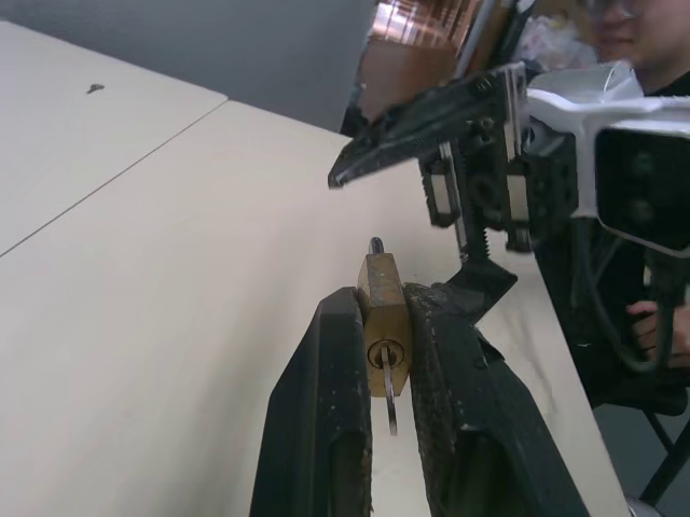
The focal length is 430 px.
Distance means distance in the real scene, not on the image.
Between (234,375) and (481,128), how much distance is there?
0.167 meters

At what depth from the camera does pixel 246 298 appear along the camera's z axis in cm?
26.1

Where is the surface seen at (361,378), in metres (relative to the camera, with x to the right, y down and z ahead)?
(0.003, 0.019, 0.067)

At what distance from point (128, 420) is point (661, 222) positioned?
0.228 m

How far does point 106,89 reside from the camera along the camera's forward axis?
43.4cm

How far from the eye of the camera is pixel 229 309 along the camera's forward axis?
0.251 metres

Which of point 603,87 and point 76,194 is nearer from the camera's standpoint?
point 603,87

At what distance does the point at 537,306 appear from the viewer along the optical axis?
341 millimetres

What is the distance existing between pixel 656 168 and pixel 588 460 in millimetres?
185

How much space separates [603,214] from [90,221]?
0.939 ft

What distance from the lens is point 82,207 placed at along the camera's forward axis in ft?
0.922

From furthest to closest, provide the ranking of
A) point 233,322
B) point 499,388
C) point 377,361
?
point 233,322
point 377,361
point 499,388

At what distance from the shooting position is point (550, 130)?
0.528 ft

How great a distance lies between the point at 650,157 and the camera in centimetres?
14.1

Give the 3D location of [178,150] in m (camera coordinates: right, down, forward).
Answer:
(-0.149, -0.098, 0.378)

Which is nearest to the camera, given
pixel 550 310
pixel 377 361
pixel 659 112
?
pixel 377 361

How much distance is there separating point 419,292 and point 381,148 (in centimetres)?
7.0

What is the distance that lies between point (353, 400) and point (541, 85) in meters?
0.173

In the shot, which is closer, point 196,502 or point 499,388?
point 499,388

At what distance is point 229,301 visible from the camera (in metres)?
0.256

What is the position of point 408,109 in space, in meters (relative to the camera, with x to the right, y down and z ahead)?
(0.023, -0.055, 0.154)

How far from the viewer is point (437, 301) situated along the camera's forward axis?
0.088m

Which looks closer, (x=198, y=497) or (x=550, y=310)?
(x=198, y=497)
